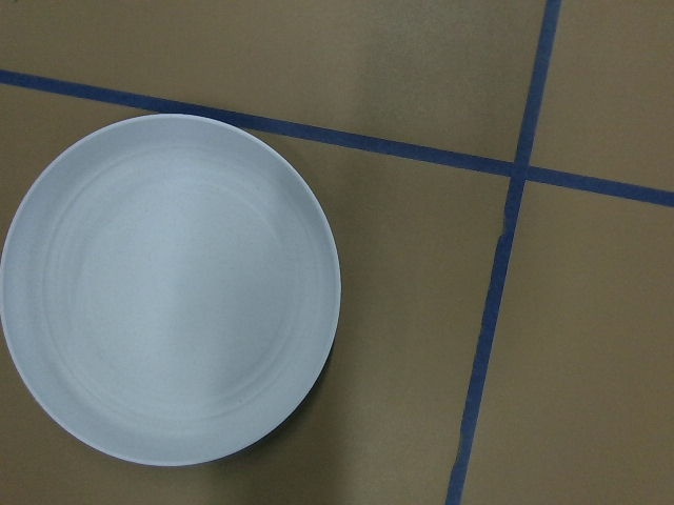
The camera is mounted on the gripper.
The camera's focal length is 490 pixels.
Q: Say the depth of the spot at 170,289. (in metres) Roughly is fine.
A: 0.34
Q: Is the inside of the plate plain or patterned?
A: Plain
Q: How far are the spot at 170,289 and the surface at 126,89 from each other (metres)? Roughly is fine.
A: 0.15
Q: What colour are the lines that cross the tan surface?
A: The lines are dark blue.
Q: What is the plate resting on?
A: A tiled surface
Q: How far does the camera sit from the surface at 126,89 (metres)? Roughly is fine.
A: 0.35
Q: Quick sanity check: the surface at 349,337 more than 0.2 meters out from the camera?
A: yes
